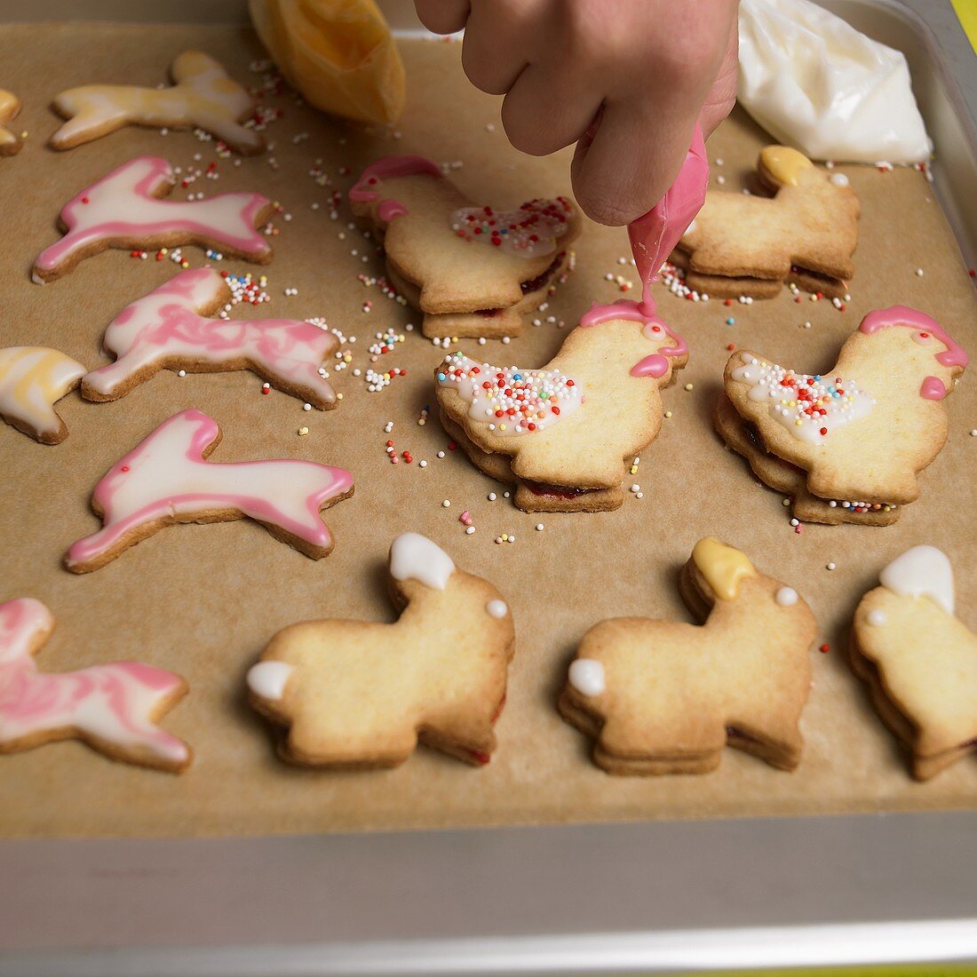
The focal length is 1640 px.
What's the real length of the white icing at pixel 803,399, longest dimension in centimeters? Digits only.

3.6

